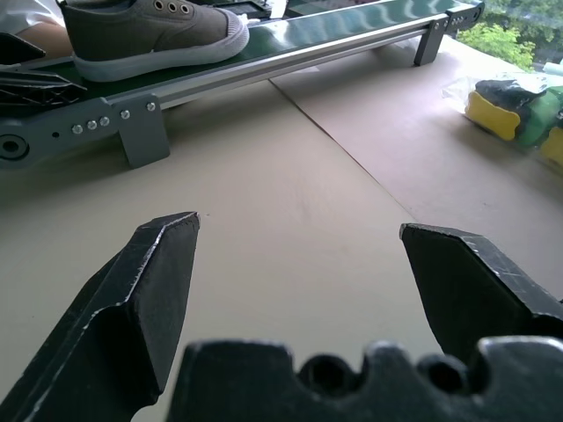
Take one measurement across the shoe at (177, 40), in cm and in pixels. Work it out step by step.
Physical size ≈ 15.6 cm
Endpoints: (70, 40), (248, 40)
Apparent size = 248 - 70 = 178 px
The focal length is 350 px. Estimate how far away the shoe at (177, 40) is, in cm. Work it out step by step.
Depth = focal length * physical size / apparent size = 350 * 15.6 / 178 = 30.7 cm
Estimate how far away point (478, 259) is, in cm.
7.0
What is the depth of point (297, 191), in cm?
31.5
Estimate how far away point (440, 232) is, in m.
0.08
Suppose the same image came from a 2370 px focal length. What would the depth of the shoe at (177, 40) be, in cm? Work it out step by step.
Depth = focal length * physical size / apparent size = 2370 * 15.6 / 178 = 207.7 cm
